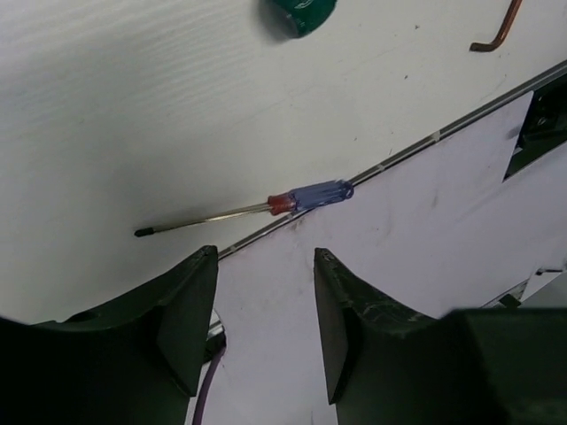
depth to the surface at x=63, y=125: 0.177m
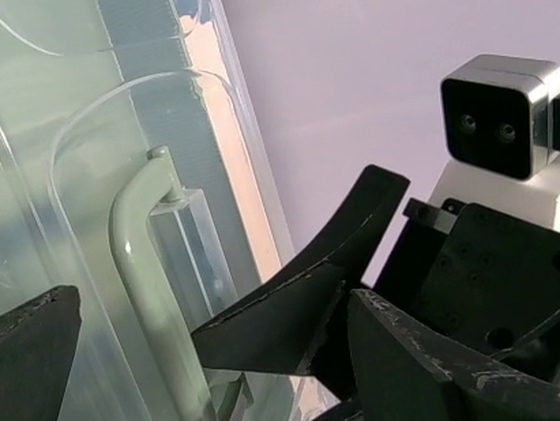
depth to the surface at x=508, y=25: 0.648m
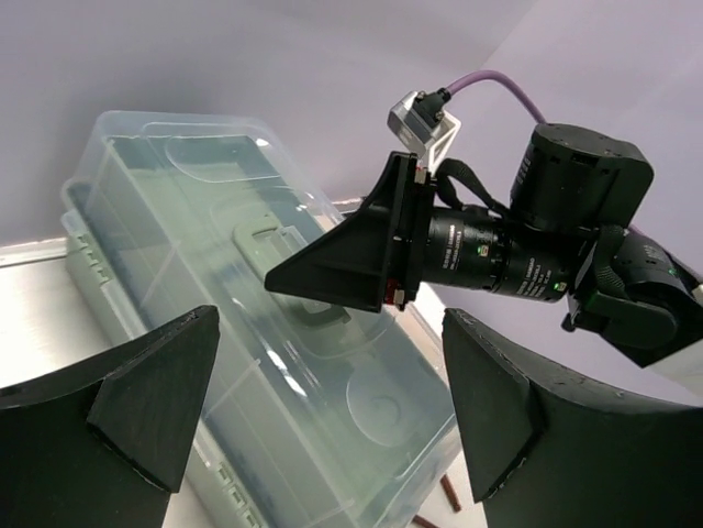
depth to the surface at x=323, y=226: 0.432m
